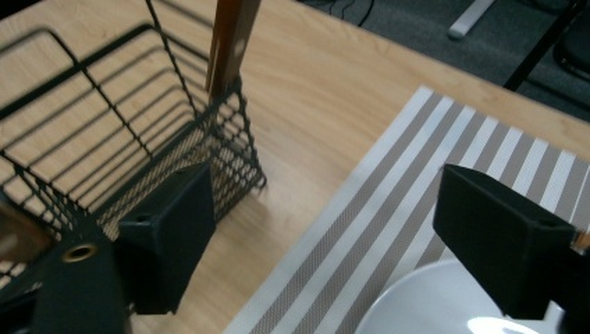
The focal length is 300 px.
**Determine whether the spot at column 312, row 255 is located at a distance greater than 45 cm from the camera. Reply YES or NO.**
NO

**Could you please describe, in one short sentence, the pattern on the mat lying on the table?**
The mat has alternating grey and white stripes.

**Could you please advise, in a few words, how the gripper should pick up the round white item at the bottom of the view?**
Gently, by its rim.

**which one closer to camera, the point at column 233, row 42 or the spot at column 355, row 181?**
Looks like the point at column 233, row 42.

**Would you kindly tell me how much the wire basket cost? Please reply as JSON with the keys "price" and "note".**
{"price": null, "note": "The photo can't show what the basket cost."}

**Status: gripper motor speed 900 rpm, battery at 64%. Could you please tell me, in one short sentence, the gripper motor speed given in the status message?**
The gripper motor speed is 900 rpm.

